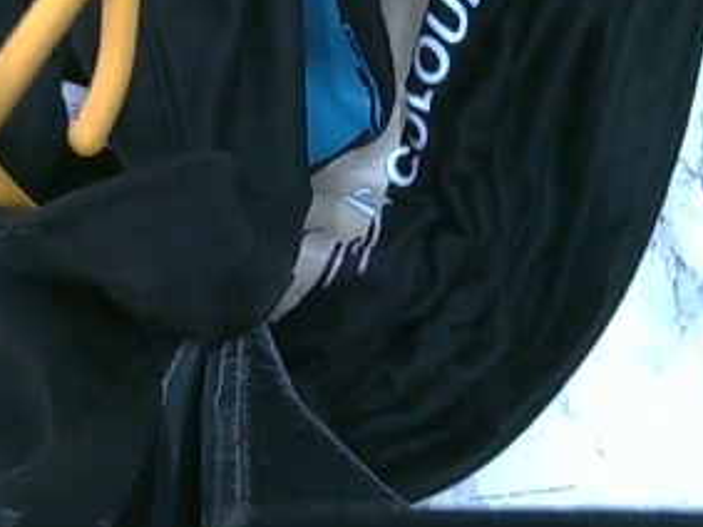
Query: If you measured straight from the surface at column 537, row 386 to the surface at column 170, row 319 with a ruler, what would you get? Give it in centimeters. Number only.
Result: 17.2
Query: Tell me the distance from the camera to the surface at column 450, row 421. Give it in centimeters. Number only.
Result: 28.2
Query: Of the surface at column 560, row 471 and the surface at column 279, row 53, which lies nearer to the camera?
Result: surface at column 279, row 53
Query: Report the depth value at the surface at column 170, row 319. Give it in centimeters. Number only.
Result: 13.5
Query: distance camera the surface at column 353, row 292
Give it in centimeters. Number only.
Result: 25.6
